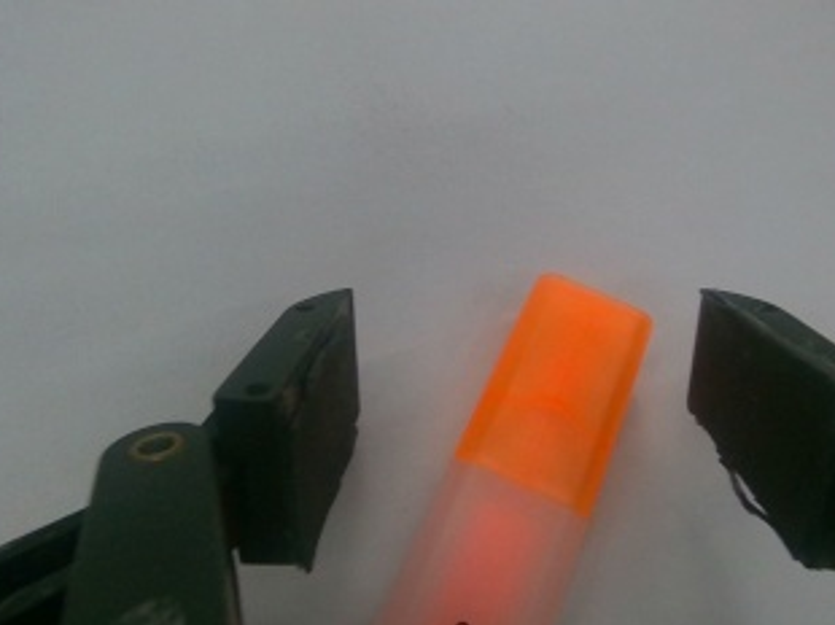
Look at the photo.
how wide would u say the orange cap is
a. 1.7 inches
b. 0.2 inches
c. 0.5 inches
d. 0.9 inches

d

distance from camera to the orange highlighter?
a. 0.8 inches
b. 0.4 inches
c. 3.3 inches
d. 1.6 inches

c

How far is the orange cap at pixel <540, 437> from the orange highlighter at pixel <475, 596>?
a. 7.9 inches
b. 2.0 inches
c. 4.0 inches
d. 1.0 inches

d

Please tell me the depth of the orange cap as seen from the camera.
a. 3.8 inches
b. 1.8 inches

a

